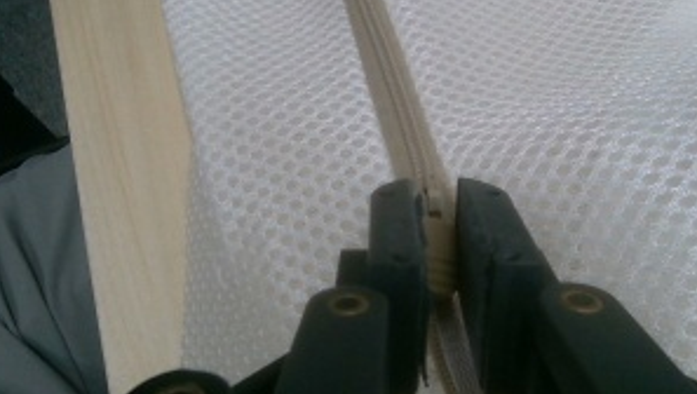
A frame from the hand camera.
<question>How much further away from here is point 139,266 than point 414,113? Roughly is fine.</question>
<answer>4 cm.</answer>
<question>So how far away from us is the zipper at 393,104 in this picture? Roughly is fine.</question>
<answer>13 cm.</answer>
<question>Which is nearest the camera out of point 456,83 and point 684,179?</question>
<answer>Point 684,179.</answer>
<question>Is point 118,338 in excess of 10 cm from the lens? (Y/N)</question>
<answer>Y.</answer>
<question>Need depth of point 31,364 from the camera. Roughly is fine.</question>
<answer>21 cm.</answer>
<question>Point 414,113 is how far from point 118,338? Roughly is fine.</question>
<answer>11 cm.</answer>
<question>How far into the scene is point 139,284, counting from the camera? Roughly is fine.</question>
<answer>16 cm.</answer>
